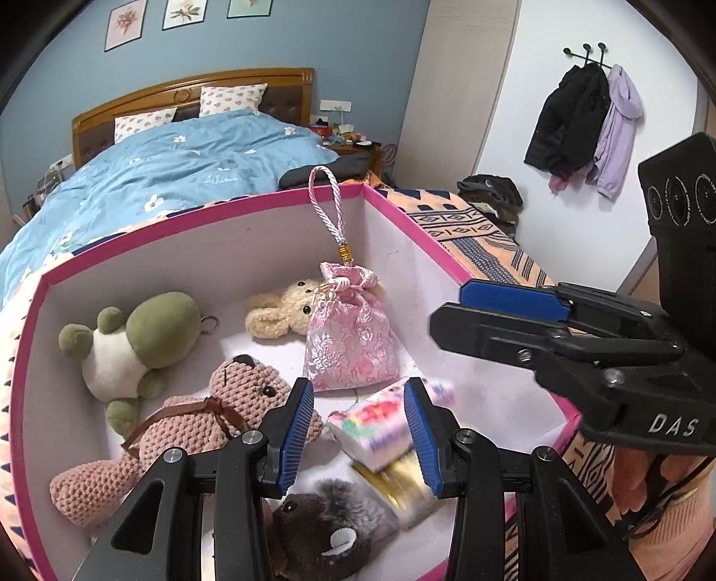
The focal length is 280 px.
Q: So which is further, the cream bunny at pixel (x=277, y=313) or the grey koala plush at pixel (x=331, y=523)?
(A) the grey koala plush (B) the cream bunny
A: B
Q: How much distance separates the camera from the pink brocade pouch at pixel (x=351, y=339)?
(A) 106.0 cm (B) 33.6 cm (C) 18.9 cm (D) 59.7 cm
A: C
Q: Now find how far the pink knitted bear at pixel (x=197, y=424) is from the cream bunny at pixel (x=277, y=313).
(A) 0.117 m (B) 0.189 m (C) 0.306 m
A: A
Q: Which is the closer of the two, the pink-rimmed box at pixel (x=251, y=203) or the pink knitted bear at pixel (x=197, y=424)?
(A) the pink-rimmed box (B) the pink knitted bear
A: B
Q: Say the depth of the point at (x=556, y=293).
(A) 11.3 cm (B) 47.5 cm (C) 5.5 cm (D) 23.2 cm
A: A
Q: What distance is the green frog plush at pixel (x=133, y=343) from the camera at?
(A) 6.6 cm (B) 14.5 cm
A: B
